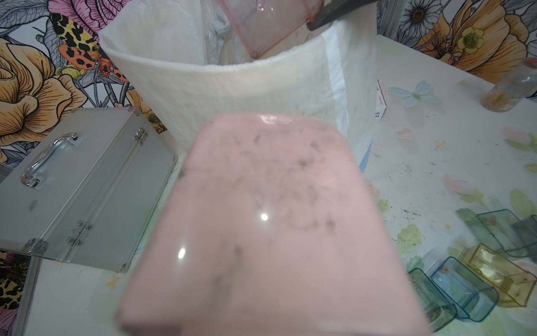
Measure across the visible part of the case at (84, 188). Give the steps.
Actual size ≈ 25.8 cm
Opposite edges: (69, 261), (101, 108)
Apparent size = √((101 − 69)² + (261 − 108)²) = 156 px
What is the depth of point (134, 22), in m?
0.215
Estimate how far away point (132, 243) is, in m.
0.367
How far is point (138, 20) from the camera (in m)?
0.219
